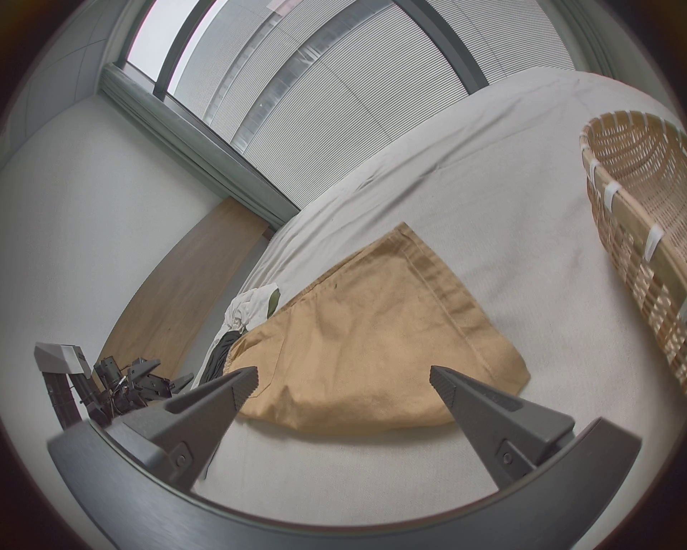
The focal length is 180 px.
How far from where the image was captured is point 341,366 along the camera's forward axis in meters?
0.17

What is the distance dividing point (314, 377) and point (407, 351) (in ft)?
0.34

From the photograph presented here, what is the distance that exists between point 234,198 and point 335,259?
1.28 meters

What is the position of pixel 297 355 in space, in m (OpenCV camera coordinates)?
(-0.063, 0.111, 0.242)

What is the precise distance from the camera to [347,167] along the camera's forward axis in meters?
1.05

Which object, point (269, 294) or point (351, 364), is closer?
point (351, 364)

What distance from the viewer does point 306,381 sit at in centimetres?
18.3

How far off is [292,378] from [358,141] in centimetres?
116.4

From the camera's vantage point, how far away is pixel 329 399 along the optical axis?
0.14m

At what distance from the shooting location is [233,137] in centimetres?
99.7

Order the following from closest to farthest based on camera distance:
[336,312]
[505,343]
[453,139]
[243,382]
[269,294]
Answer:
[243,382] < [505,343] < [336,312] < [453,139] < [269,294]

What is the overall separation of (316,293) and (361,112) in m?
1.05

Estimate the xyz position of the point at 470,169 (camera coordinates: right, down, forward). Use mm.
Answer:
(213, -176, 244)

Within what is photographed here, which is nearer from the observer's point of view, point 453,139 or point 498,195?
point 498,195

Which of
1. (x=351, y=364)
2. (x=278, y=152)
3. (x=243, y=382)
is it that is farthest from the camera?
(x=278, y=152)

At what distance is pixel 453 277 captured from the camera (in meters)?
0.16

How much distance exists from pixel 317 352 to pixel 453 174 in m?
0.36

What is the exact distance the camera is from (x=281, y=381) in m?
0.21

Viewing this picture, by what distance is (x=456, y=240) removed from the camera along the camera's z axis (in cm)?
19.4

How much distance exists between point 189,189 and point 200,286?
768 millimetres

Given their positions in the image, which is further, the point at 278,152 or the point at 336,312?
the point at 278,152

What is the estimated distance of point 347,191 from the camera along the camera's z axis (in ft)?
2.25

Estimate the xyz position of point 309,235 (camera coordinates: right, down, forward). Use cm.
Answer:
(-11.6, -14.0, 63.0)
